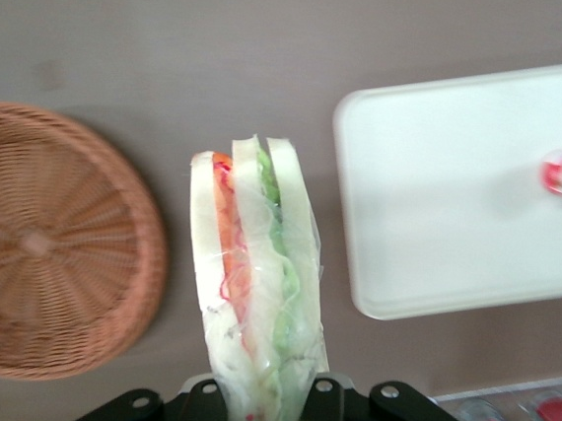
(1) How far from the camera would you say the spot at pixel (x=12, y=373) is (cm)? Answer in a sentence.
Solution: From the lens, the spot at pixel (x=12, y=373) is about 42.2 cm away.
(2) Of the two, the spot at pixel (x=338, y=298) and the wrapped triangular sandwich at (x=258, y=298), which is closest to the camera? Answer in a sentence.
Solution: Depth-wise, of the spot at pixel (x=338, y=298) and the wrapped triangular sandwich at (x=258, y=298), the nearer is the wrapped triangular sandwich at (x=258, y=298).
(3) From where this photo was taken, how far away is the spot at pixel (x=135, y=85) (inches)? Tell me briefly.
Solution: The spot at pixel (x=135, y=85) sits 16.3 in from the camera.
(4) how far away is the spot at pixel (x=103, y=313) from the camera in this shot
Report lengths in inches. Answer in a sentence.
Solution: The spot at pixel (x=103, y=313) appears at a camera distance of 17.7 in.
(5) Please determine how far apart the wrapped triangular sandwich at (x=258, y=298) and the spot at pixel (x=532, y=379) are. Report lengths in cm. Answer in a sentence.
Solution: The spot at pixel (x=532, y=379) lies at a distance from the wrapped triangular sandwich at (x=258, y=298) of about 52.2 cm.
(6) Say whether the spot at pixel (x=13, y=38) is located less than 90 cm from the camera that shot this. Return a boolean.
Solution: True
